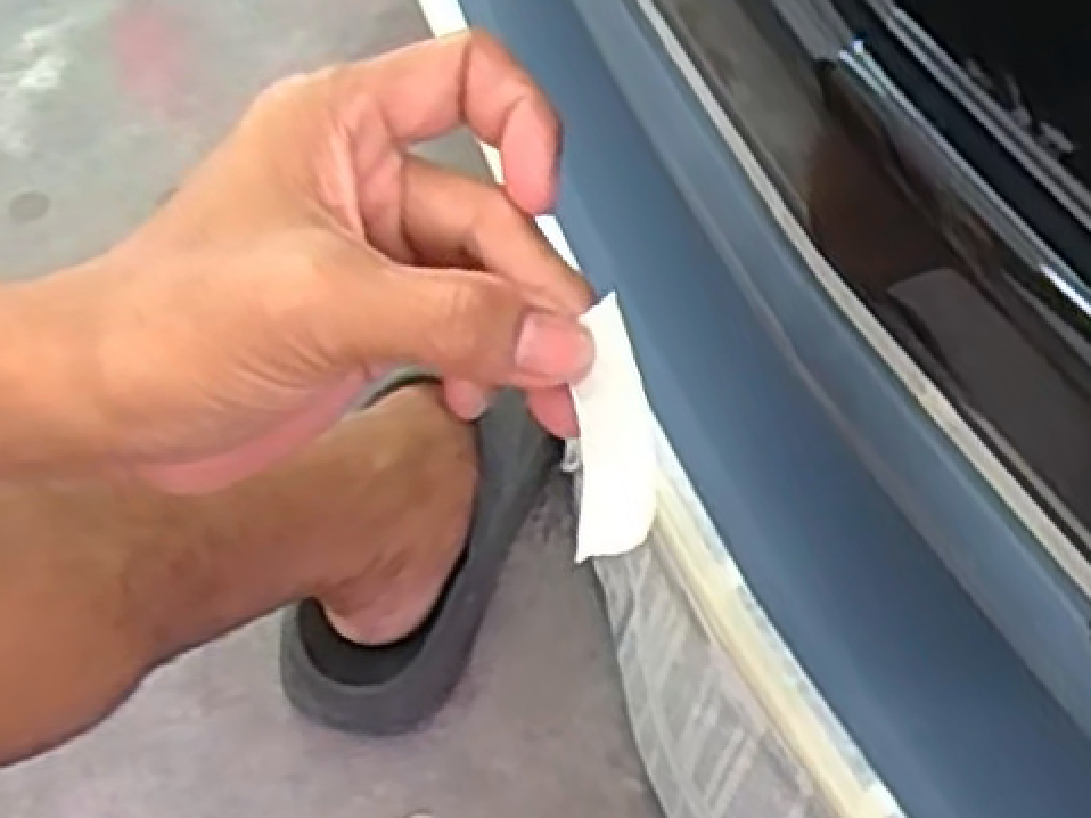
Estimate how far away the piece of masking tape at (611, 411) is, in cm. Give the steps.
Endpoints: (611, 293), (620, 557)
Physical size ≈ 5.6 cm
Apparent size = √((620 − 611)² + (557 − 293)²) = 264 px
Focal length ≈ 1450 px
Depth = focal length × physical size / apparent size = 1450 × 5.6 / 264 = 30.8 cm
